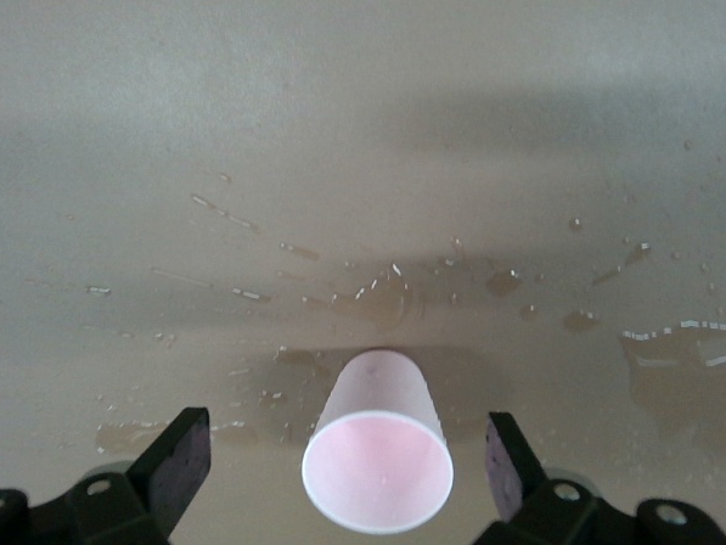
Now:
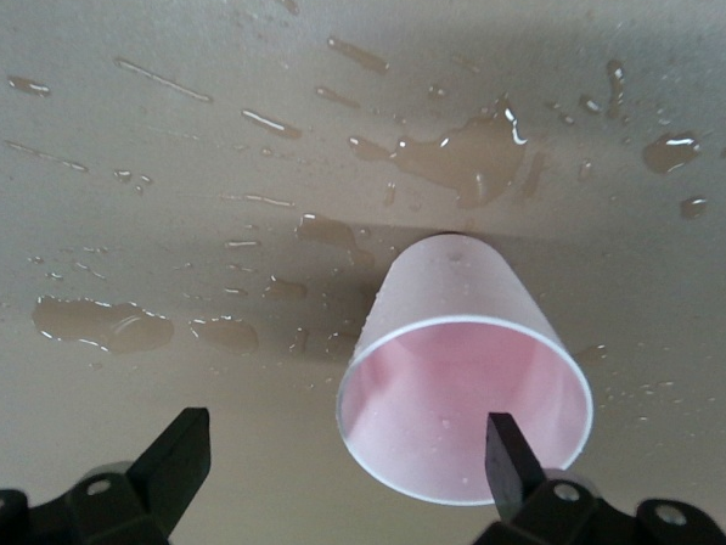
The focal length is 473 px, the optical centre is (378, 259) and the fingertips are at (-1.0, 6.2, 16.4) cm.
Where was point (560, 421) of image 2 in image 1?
[432, 487]
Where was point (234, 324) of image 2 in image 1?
[239, 427]
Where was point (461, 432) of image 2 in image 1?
[392, 486]
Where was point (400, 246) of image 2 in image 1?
[345, 360]
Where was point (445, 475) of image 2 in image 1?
[382, 515]
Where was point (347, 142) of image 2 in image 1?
[300, 301]
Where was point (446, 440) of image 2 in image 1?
[383, 492]
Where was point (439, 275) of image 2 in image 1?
[357, 385]
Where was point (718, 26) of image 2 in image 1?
[508, 210]
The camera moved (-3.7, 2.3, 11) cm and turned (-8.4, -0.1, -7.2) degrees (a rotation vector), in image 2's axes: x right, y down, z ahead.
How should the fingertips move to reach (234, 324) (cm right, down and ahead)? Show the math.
Same point in image 1: (239, 427)
Lens distortion: small
With the camera's turn undone = (239, 427) rotated by (8.4, 0.1, 7.2) degrees = (230, 335)
Disparity in y = 335 - 324 = 11 px
Pixels from centre = 335 - 259 = 76 px
Depth = (focal length * move down - pixels from centre * move ahead) / disparity = (473 * 2.3 - 76 * 11) / 11 = (1087.9 - 836) / 11 = 251.9 / 11 = 22.9 cm
Right of the camera = (x - centre x) * depth / focal length = (234 - 378) * 22.9 / 473 = -7.0 cm
Down from the camera = (y - centre y) * depth / focal length = (324 - 259) * 22.9 / 473 = 3.1 cm
From the fingertips = (right, down, depth) - fingertips = (-7.0, 3.1, 22.9) - (-1.0, 6.2, 16.4) = (-6.0, -3.1, 6.5) cm
If I closed now, would that point be between the fingertips? no
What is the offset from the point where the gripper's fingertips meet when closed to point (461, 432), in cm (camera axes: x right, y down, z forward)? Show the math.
Same point in image 1: (392, 486)
Lens distortion: small
With the camera's turn undone = (392, 486) rotated by (8.4, 0.1, 7.2) degrees = (369, 406)
Disparity in x = 369 - 461 = -92 px
Pixels from centre = 369 - 378 = -9 px
Depth = (focal length * move right - pixels from centre * move ahead) / disparity = (473 * (-3.7) - (-9) * 11) / (-92) = (-1750.1 - (-99)) / (-92) = -1651.1 / (-92) = 17.9 cm
Right of the camera = (x - centre x) * depth / focal length = (461 - 378) * 17.9 / 473 = 3.1 cm
Down from the camera = (y - centre y) * depth / focal length = (432 - 259) * 17.9 / 473 = 6.5 cm
From the fingertips = (right, down, depth) - fingertips = (3.1, 6.5, 17.9) - (-1.0, 6.2, 16.4) = (4.1, 0.3, 1.5) cm
If I closed now, would that point be between the fingertips? maybe
